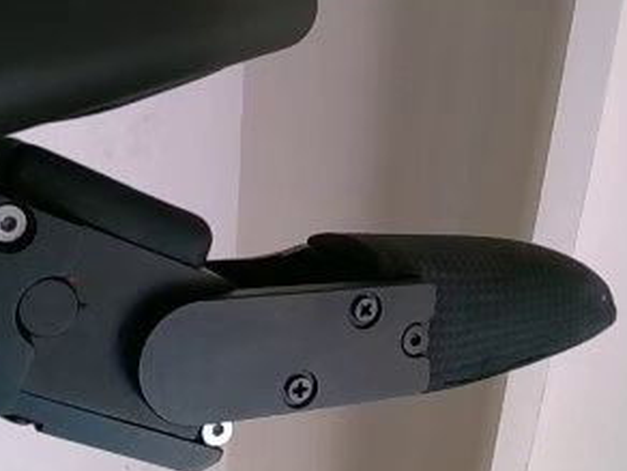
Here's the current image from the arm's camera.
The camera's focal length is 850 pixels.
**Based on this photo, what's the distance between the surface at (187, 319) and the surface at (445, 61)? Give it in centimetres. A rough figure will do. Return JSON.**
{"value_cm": 34}

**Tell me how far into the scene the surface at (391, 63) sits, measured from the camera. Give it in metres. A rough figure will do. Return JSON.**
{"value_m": 0.42}

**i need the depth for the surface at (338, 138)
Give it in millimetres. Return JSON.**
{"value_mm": 435}

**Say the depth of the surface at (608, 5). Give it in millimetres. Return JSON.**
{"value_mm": 341}

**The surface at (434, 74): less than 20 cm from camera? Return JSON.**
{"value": false}

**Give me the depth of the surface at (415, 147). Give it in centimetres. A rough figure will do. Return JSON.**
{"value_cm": 43}

